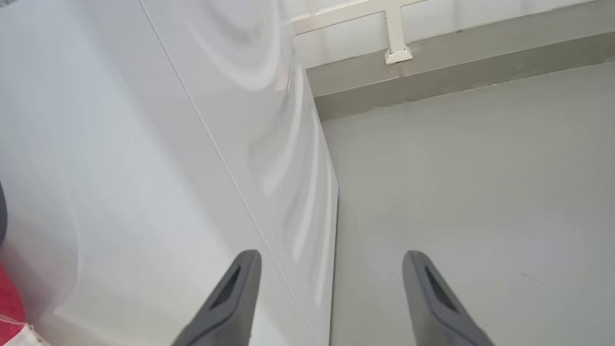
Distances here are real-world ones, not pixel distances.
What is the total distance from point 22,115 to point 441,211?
1.936 ft

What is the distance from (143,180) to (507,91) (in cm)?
91.9

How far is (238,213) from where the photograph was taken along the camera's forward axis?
0.952ft

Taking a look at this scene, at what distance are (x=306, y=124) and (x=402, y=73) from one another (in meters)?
0.498

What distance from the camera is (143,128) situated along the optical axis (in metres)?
0.211

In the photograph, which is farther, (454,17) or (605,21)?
(454,17)

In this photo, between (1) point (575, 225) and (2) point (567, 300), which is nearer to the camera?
(2) point (567, 300)

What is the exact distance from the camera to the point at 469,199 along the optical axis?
0.642 meters

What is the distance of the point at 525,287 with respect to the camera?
468 mm

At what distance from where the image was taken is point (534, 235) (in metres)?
0.535

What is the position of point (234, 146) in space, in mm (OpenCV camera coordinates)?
(-61, -21, 307)

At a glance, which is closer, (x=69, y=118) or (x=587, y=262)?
(x=69, y=118)

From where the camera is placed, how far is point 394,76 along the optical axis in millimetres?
973

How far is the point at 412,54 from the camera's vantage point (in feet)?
3.485

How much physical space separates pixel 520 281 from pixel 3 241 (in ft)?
1.955

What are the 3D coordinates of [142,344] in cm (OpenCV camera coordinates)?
(-17.1, 17.5, 35.2)

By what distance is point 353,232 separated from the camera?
2.157 ft

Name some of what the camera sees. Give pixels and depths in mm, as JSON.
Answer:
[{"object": "washer", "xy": [159, 122], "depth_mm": 218}]
